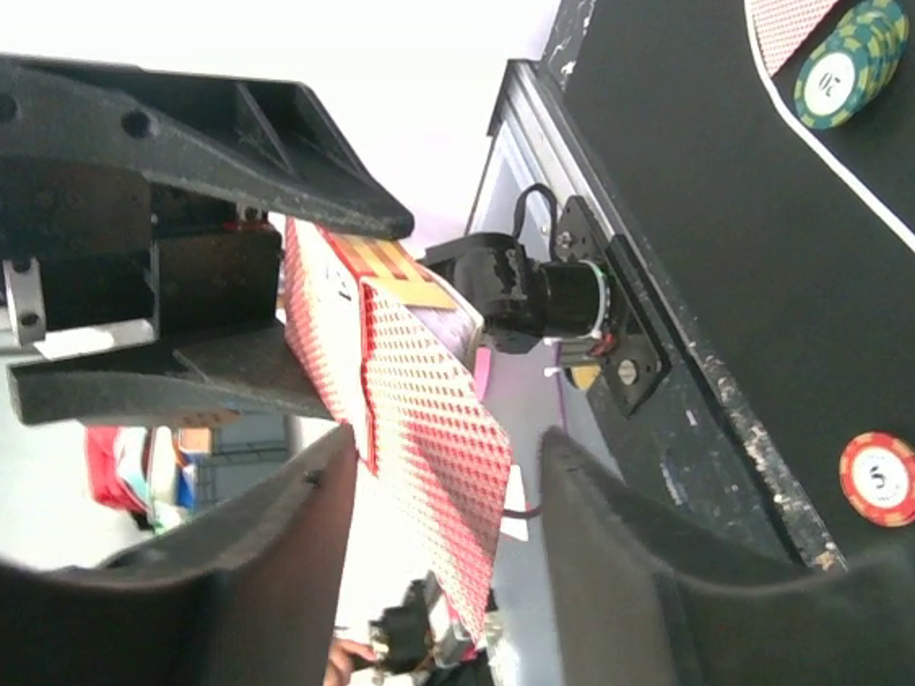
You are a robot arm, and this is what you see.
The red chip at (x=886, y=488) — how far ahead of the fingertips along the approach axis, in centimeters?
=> 5.6 cm
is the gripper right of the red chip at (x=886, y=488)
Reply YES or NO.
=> NO
